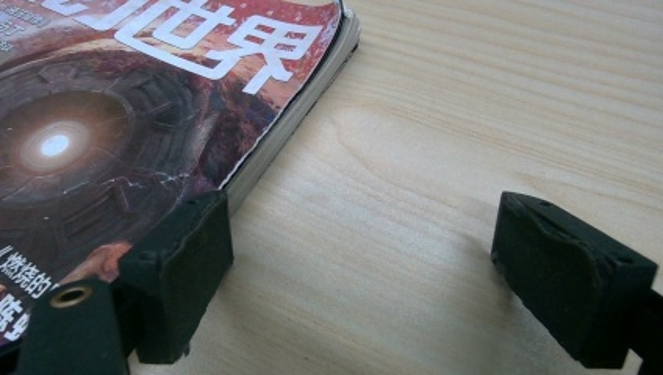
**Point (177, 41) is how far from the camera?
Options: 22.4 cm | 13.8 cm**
13.8 cm

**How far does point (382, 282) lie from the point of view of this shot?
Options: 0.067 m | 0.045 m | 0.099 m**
0.099 m

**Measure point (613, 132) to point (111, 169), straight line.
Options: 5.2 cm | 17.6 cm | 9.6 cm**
17.6 cm

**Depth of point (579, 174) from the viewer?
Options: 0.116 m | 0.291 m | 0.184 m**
0.116 m

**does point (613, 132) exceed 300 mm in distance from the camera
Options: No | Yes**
No

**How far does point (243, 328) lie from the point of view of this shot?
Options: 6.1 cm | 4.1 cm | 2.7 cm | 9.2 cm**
9.2 cm

